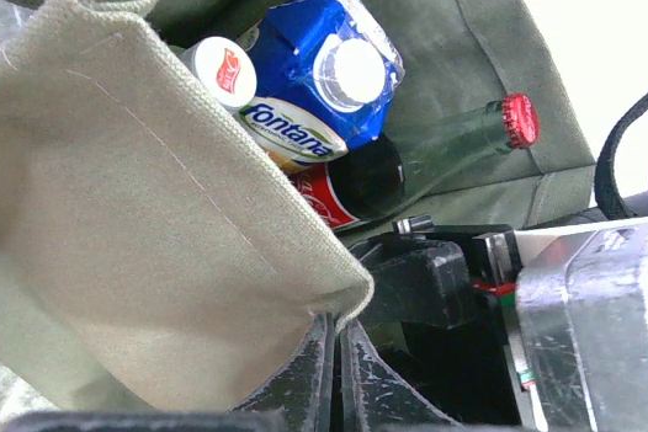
[request] How far left or right of the fingertips is the red cap located at 520,116? No need to be exact.
[reply] right by 8 cm
[request] How far left or right of the fingertips is the blue Fontana carton located at 328,67? No need to be exact.
[reply] left by 1 cm
